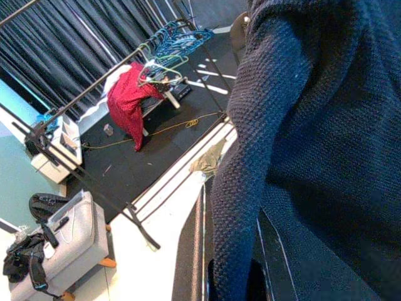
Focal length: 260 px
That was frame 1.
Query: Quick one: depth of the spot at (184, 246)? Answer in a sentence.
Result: Measured from the camera, the spot at (184, 246) is 7.1 centimetres away.
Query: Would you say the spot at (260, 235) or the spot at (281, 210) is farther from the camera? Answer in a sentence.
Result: Measured from the camera, the farther of the spot at (260, 235) and the spot at (281, 210) is the spot at (281, 210).
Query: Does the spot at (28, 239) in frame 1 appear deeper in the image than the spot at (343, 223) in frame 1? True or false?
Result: true
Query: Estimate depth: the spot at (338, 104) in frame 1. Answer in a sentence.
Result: Seen from the camera, the spot at (338, 104) in frame 1 lies at a depth of 7.9 centimetres.
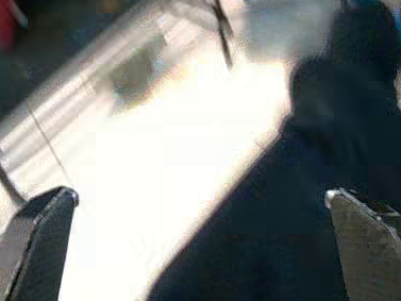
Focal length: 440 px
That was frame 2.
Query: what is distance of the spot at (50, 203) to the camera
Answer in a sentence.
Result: The distance from the camera to the spot at (50, 203) is 9.5 centimetres.
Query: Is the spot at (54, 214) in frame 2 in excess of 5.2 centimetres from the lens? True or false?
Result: true
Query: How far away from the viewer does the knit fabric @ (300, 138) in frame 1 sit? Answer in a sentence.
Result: The knit fabric @ (300, 138) in frame 1 lies at roughly 8.4 centimetres from the camera.
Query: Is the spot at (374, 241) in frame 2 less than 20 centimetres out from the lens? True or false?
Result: true
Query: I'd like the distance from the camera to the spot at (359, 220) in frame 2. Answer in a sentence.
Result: The z-distance from the camera to the spot at (359, 220) in frame 2 is 9.8 centimetres.
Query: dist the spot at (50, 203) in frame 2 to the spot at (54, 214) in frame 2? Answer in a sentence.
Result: The spot at (54, 214) in frame 2 lies at a distance from the spot at (50, 203) in frame 2 of about 0.4 centimetres.
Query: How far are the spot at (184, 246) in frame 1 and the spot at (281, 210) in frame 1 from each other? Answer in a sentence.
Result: The spot at (184, 246) in frame 1 and the spot at (281, 210) in frame 1 sit about 4.4 centimetres from each other.
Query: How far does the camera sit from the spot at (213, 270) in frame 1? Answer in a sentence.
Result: The camera is separated from the spot at (213, 270) in frame 1 by 6.2 centimetres.
